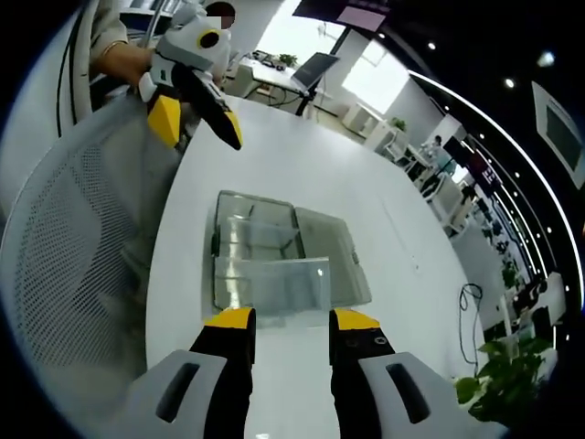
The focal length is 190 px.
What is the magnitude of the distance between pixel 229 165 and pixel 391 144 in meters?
3.61

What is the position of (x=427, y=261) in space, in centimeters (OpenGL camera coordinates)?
(44.0, -12.2, -51.6)

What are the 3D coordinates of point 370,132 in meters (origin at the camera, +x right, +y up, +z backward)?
(1.833, 2.169, -3.949)

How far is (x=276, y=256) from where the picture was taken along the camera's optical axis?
28.6 centimetres

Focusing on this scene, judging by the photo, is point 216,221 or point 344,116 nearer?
point 216,221

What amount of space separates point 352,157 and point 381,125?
3.41 meters

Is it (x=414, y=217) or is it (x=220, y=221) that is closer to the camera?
(x=220, y=221)

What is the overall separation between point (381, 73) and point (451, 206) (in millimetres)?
4246

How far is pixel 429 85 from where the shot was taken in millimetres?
3344

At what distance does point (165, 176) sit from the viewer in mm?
281

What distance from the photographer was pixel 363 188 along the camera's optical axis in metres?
0.58

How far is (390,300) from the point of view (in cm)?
33.6

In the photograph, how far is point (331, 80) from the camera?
3697 millimetres

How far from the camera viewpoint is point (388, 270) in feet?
1.28

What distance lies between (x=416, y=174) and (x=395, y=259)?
153.11 inches

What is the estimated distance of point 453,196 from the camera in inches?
58.46

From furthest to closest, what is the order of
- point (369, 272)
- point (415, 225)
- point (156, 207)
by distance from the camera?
point (415, 225)
point (369, 272)
point (156, 207)

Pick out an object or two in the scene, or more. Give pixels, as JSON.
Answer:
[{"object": "clear divider", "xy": [272, 289]}]
